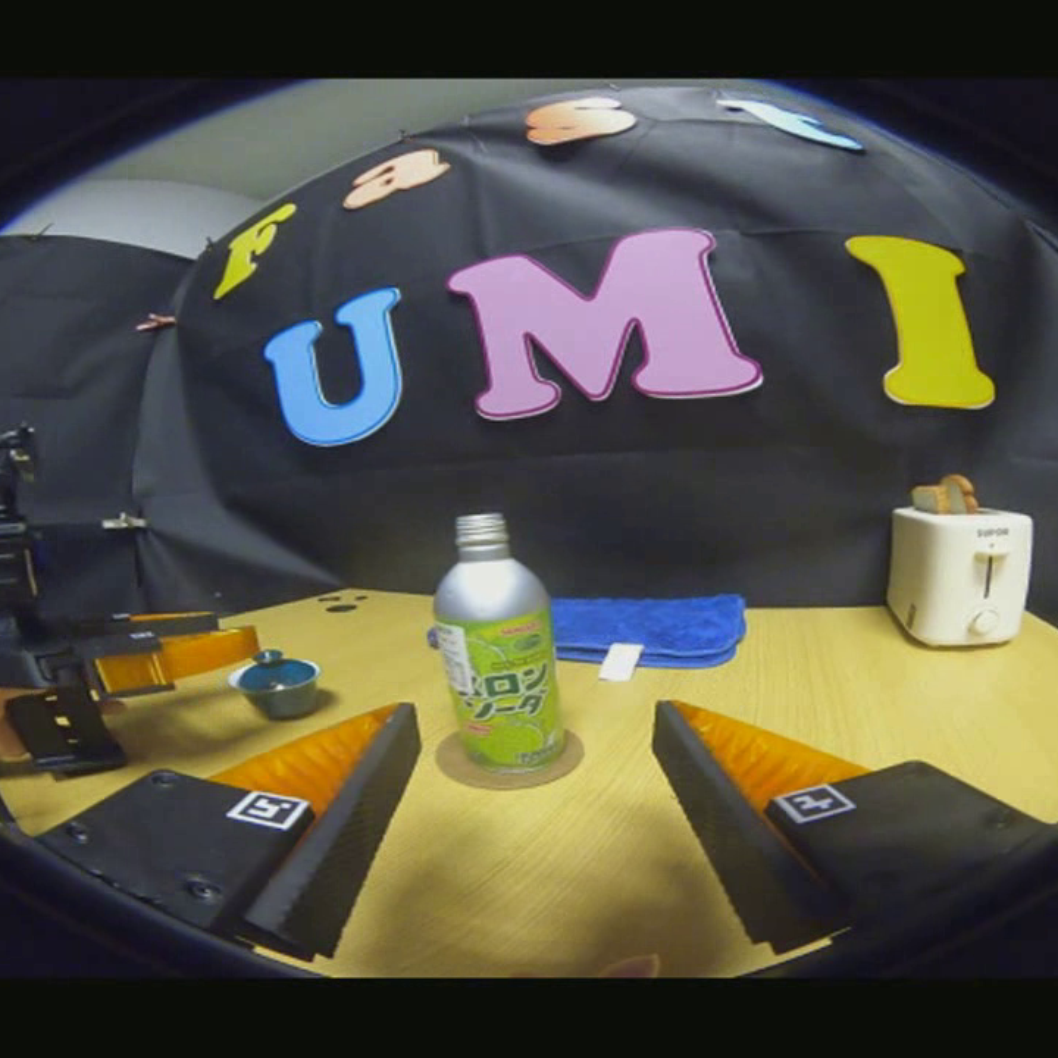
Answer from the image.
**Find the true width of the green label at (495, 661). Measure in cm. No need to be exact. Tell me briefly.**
Roughly 6 centimetres.

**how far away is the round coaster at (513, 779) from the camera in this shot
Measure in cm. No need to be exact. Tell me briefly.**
Looks like 24 centimetres.

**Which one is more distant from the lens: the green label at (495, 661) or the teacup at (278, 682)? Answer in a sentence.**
The teacup is the more distant one.

